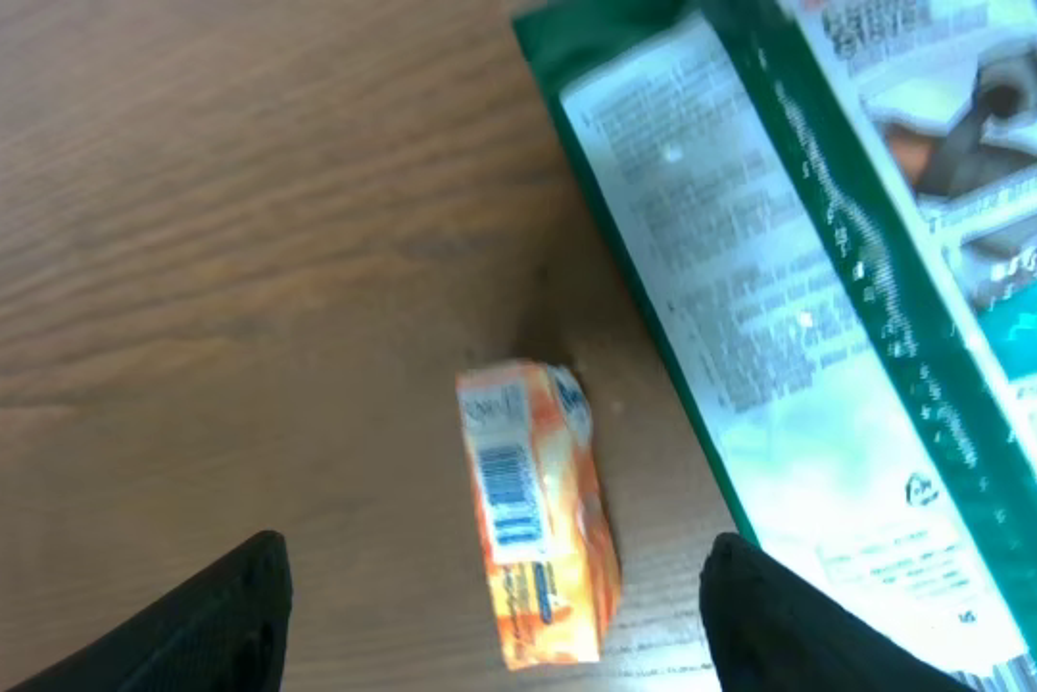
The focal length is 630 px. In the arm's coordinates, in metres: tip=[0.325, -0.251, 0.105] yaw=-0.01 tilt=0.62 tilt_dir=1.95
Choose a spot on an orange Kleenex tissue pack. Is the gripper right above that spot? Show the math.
Orange Kleenex tissue pack: at (527, 421)
Going straight down, the gripper lands at: (551, 512)
Offset right in the picture ≈ -0.006 m
Offset up in the picture ≈ 0.021 m
Picture right, in the arm's axes = (cos(yaw), sin(yaw)) = (cos(-0.01), sin(-0.01)) = (1.000, -0.010)
Picture up, in the arm's axes = (-sin(yaw), cos(yaw)) = (0.010, 1.000)
Move = offset right * picture right + offset up * picture up = -0.006 * (1.000, -0.010) + 0.021 * (0.010, 1.000) = (-0.006, 0.021) m
Goal = tip + move = (0.325, -0.251) + (-0.006, 0.021) = (0.319, -0.230) m
Distance to move = sqrt((-0.006)^2 + 0.021^2) = 0.022 m
Lined up (within 0.02 m)? 0.022 >= 0.02, so no
